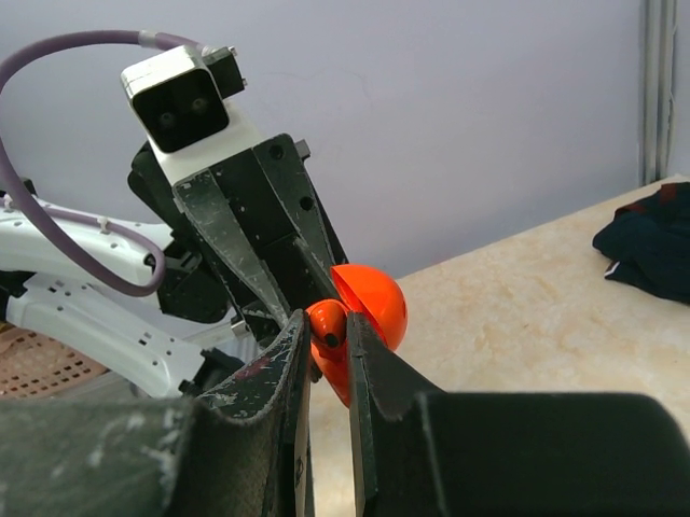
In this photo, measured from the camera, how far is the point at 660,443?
32mm

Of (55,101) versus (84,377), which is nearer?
(55,101)

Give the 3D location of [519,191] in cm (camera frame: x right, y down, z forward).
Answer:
(31.6, -12.9, 76.5)

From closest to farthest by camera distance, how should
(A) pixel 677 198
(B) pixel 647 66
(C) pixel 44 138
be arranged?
(A) pixel 677 198, (C) pixel 44 138, (B) pixel 647 66

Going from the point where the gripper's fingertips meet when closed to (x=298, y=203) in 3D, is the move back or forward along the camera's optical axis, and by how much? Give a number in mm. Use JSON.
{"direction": "forward", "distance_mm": 63}

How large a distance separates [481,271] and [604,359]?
0.793 feet

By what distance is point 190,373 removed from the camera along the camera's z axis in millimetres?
457

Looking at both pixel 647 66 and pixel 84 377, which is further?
pixel 84 377

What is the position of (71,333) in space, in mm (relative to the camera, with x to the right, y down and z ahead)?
(-280, 73, 429)

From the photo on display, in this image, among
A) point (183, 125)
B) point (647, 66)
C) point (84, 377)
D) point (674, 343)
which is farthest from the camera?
point (84, 377)

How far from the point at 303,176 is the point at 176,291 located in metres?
0.181

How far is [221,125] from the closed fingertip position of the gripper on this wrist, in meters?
0.138

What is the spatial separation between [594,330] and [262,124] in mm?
545

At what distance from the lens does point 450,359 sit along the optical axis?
562 millimetres

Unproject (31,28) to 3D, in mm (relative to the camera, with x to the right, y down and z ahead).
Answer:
(-415, -310, 554)

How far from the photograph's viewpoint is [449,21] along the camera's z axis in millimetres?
616

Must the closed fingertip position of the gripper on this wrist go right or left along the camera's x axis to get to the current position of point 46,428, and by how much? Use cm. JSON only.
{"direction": "left", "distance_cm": 1.9}

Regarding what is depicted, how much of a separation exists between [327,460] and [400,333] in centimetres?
40.8

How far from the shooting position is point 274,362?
9.6 cm

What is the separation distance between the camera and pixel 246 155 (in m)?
0.224

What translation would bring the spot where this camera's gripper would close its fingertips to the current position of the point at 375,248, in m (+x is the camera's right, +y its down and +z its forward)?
(0.061, -0.046, 0.635)

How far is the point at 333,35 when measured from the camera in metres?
0.606

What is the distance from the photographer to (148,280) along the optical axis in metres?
0.348

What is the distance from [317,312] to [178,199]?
112 millimetres

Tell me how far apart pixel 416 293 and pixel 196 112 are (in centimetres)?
53.9

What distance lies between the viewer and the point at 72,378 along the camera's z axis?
2.606 ft
